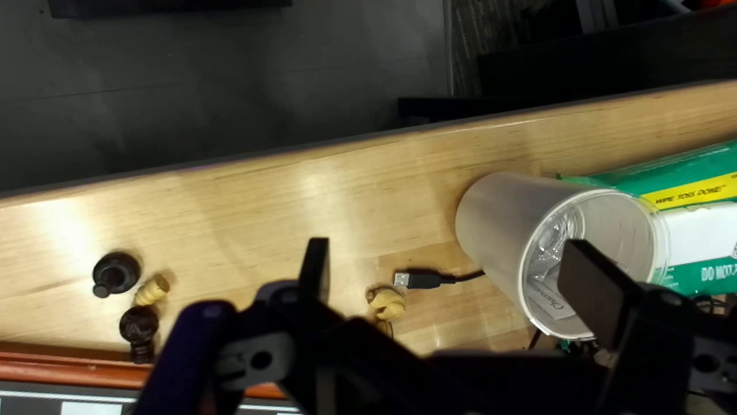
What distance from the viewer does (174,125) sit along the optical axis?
1.174 m

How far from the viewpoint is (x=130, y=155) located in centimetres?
116.7

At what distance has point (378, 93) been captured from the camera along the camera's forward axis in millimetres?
1281

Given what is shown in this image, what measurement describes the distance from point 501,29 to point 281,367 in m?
1.419

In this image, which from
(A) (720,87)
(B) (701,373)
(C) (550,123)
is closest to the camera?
(B) (701,373)

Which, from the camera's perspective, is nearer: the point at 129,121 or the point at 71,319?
the point at 71,319

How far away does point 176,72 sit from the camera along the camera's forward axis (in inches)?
45.13

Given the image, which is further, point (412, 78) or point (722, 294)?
point (412, 78)

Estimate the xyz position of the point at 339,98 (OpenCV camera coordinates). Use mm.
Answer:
(-87, -326, 1258)

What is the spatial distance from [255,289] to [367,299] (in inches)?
3.68

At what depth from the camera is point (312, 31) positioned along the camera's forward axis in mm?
1202

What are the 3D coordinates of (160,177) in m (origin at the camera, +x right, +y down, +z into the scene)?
(-0.151, -0.022, 0.307)

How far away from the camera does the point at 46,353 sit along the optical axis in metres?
0.310

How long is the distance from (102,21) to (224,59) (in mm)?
304

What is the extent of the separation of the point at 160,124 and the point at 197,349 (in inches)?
48.38

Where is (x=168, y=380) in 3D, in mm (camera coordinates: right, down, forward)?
(-39, 34, 83)

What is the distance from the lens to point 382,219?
35.2 centimetres

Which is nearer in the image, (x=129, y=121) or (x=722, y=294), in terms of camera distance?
(x=722, y=294)

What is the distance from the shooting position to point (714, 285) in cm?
41.6

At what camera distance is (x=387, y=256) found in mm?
361

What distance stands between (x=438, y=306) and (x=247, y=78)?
1.011 m

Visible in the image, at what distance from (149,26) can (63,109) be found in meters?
0.314

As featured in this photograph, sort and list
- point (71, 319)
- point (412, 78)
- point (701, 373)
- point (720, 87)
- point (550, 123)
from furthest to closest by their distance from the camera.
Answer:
point (412, 78)
point (720, 87)
point (550, 123)
point (71, 319)
point (701, 373)
